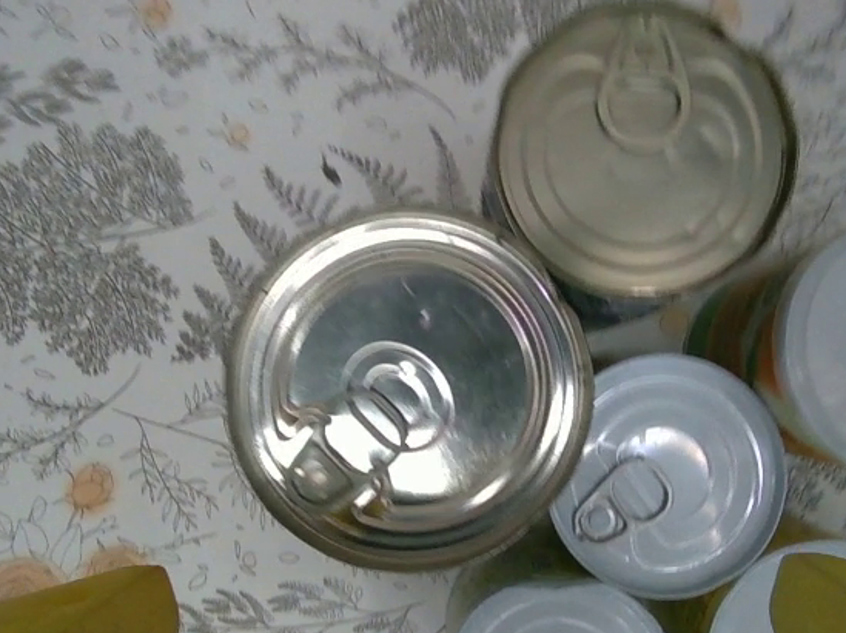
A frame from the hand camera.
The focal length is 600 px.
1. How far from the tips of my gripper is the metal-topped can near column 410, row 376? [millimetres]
59
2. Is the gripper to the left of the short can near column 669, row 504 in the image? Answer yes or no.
yes
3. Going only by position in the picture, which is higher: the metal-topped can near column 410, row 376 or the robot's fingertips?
the metal-topped can near column 410, row 376
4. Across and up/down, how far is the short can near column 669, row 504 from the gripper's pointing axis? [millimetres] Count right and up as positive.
62, -46
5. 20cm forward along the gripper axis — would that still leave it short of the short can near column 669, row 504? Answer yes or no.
no
